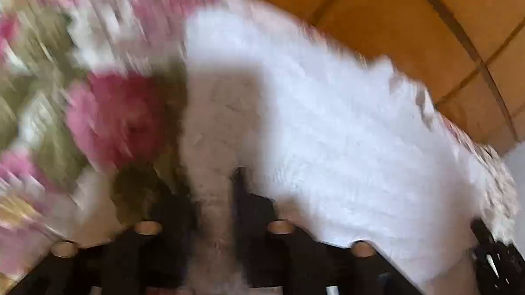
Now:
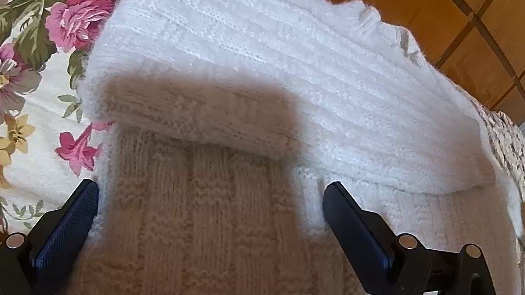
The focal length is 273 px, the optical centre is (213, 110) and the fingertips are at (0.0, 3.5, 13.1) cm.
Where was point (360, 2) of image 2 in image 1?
[390, 63]
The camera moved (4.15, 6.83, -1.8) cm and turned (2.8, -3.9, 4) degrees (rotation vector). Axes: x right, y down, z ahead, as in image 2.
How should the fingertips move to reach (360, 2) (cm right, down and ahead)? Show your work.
Match in image 1: (390, 63)
Lens distortion: too large to triangulate
Depth by eye ~ 25.9 cm
Right of the camera ~ 16.7 cm
Down from the camera ~ -12.2 cm
From the fingertips = (right, down, depth) - fingertips = (16.7, -12.2, 25.9) - (0.0, 3.5, 13.1) = (16.7, -15.7, 12.8) cm
Between the fingers? no
